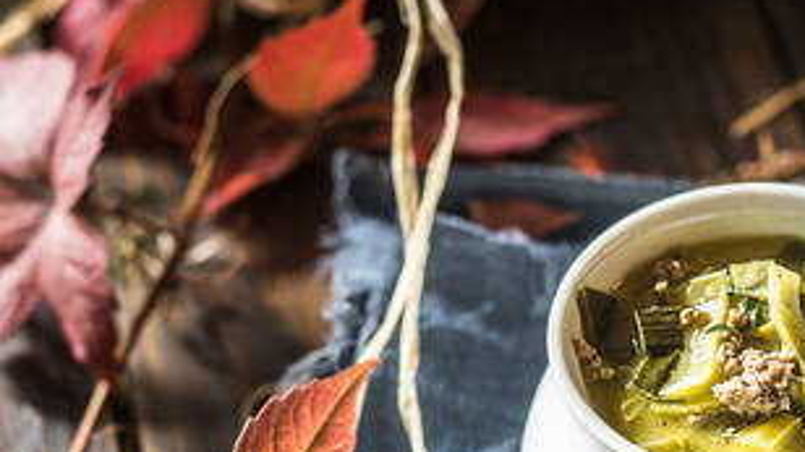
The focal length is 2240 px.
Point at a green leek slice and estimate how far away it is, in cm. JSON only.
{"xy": [803, 338], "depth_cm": 53.0}
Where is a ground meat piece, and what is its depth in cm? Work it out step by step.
Position in the image: (756, 382)
Endpoints: (714, 390), (795, 377)
Apparent size = √((795 - 714)² + (390 - 377)²) = 82 px
True size ≈ 1.9 cm
Depth = focal length · true size / apparent size = 2240 · 1.9 / 82 = 51.9 cm
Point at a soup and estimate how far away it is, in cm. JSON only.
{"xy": [754, 356], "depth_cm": 52.4}
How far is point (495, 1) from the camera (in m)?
0.739
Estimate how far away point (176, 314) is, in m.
0.660
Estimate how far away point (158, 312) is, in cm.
66.0
